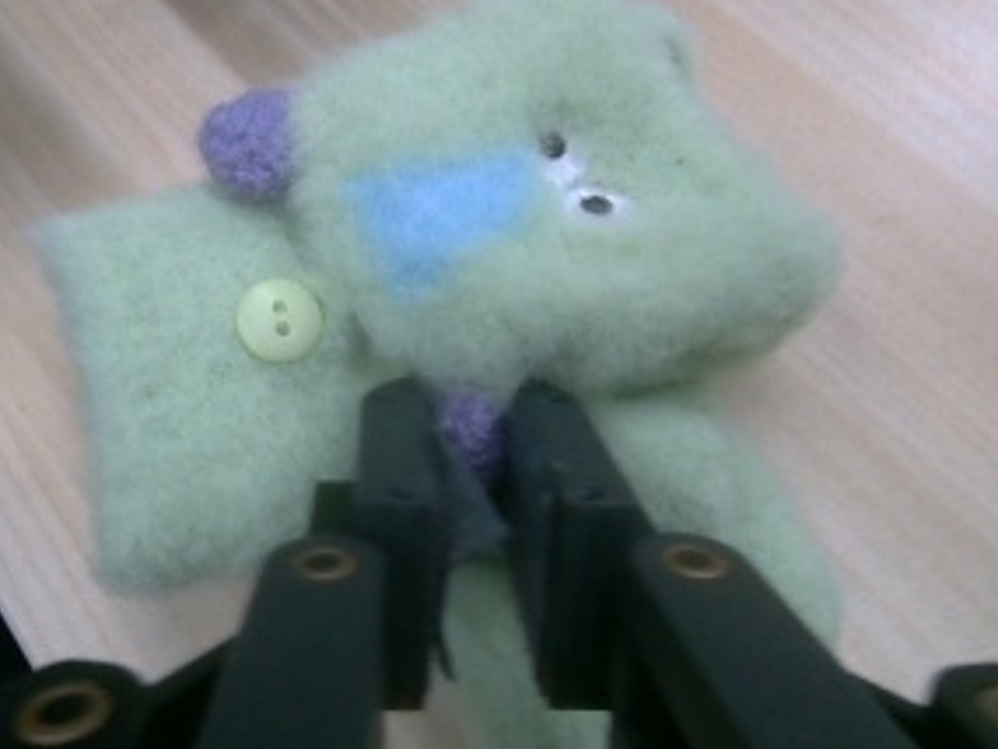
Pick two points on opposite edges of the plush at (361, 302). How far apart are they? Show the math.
Real size ≈ 10.3 cm
Edge pixels: (61, 302), (817, 302)
Apparent size = 817 - 61 = 756 px
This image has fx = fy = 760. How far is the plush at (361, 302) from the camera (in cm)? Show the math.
Depth = focal length * real size / apparent size = 760 * 10.3 / 756 = 10.4 cm
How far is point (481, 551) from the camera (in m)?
0.084
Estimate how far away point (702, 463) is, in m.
0.089
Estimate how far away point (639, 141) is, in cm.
10.4
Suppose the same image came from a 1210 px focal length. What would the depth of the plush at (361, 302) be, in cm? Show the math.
Depth = focal length * real size / apparent size = 1210 * 10.3 / 756 = 16.5 cm
